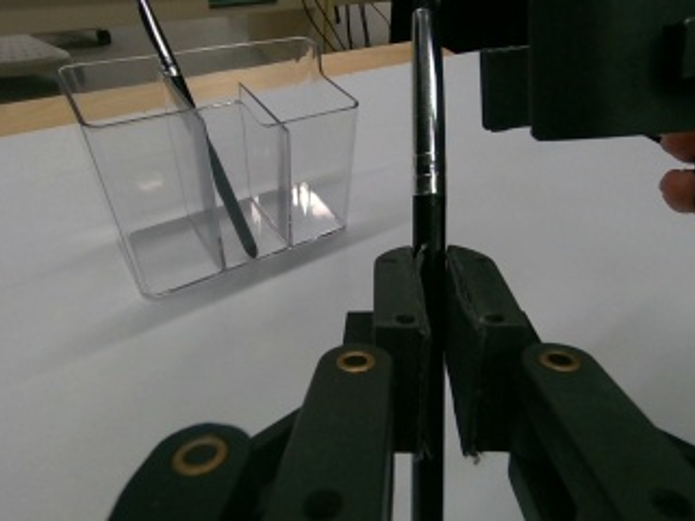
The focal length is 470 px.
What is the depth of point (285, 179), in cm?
24.8
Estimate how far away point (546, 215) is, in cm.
34.2
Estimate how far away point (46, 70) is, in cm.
152.2
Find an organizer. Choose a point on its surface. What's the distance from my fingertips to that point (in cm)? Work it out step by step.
Where the fingertips would meet: at (423, 291), depth: about 11.4 cm
Organizer: at (279, 142), depth: about 23.1 cm
Forward = object depth - fingertip depth = 23.1 - 11.4 = 11.7 cm
Right of the fingertips: about -6.1 cm
Down from the fingertips: about -6.5 cm
Total distance = sqrt(forward^2 + right^2 + down^2) = sqrt(11.7^2 + (-6.1)^2 + (-6.5)^2) = 14.7 cm
